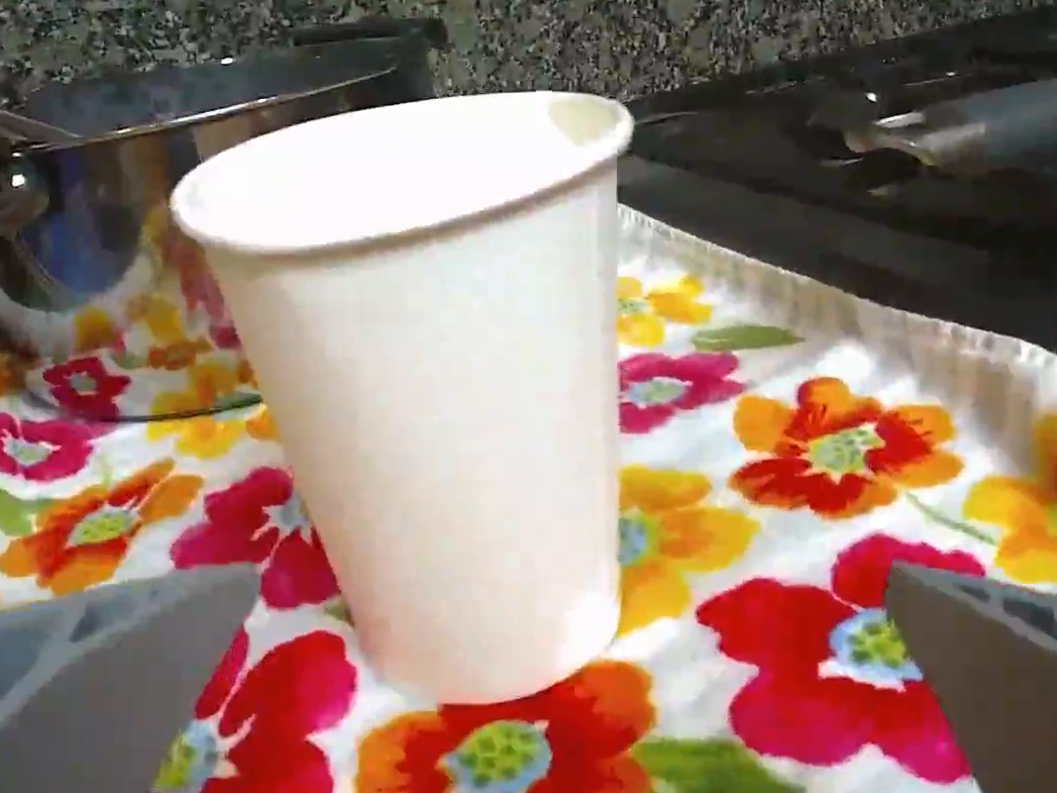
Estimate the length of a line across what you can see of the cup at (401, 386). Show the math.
True size ≈ 12.1 cm
Opposite edges: (401, 105), (401, 687)
Size in pixels = 687 - 105 = 582 px
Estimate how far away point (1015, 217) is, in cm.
35.2
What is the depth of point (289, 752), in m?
0.19
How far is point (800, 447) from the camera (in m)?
0.27
